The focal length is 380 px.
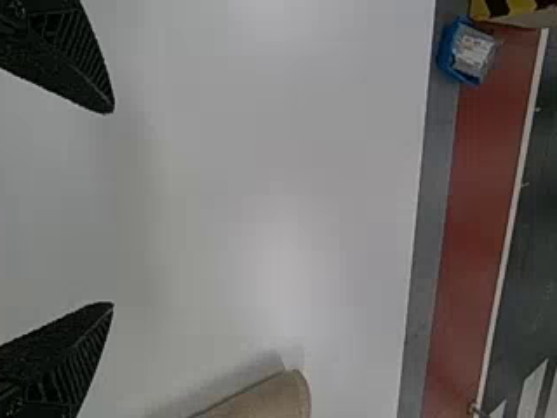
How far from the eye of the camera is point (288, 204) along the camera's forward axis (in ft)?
1.19

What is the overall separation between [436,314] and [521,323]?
1508 millimetres

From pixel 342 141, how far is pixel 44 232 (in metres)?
0.28

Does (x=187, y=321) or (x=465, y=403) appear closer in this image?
(x=187, y=321)

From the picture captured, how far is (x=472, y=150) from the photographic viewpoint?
7.200 ft

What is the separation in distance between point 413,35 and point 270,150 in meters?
0.22

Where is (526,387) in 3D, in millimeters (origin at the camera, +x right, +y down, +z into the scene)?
(2491, 1797, 3870)

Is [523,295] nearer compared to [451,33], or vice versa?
[451,33]

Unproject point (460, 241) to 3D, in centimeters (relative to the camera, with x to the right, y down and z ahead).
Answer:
(111.8, 19.9, 236.4)

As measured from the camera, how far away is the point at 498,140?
7.706 ft

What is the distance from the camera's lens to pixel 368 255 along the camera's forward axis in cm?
45.6

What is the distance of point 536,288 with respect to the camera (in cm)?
339.5

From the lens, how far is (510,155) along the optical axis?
2503 millimetres

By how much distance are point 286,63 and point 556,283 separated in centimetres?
438.1

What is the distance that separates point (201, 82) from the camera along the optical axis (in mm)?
284

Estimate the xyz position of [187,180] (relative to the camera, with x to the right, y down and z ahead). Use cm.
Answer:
(-7.2, -2.3, 29.5)

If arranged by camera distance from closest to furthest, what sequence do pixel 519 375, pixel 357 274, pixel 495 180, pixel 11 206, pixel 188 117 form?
pixel 11 206 → pixel 188 117 → pixel 357 274 → pixel 495 180 → pixel 519 375

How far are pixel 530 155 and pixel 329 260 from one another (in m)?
2.85

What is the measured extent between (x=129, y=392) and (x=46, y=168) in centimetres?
19.4

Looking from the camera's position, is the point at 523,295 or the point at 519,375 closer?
the point at 523,295

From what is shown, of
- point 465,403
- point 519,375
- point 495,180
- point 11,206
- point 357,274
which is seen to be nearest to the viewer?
point 11,206

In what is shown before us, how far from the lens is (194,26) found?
0.27 m

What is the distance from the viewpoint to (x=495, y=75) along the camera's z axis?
215.5 cm
